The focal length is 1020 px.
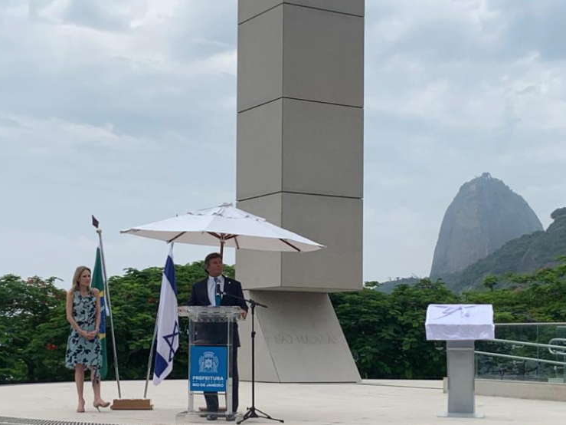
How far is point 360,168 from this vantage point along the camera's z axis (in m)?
17.6

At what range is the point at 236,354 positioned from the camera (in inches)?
381

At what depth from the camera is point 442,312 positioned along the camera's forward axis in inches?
424

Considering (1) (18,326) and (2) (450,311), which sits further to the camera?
(1) (18,326)

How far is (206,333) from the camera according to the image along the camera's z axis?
9.61 meters

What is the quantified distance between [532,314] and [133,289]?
978 cm

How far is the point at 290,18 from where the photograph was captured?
1709 centimetres

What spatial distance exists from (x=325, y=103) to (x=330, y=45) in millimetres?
1009

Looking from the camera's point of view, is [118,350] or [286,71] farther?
[118,350]

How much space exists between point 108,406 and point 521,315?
16019 mm

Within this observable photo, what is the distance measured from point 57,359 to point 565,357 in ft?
34.4

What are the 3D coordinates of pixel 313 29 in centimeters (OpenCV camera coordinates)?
(52, -308, 1730)

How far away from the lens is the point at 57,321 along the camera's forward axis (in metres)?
20.1

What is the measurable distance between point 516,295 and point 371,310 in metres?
6.26

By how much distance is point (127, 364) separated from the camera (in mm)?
20718

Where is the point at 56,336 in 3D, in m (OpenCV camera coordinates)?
(-4.43, 2.42, 19.93)

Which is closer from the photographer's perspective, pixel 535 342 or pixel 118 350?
pixel 535 342

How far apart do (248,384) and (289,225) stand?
2.66 meters

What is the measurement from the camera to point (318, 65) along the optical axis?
56.6ft

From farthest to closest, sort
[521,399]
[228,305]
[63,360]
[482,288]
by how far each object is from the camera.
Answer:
[482,288] → [63,360] → [521,399] → [228,305]

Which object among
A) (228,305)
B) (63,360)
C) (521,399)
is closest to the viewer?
(228,305)

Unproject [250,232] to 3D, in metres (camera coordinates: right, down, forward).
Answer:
(-0.32, 0.20, 10.02)

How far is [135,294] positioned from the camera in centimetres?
2170
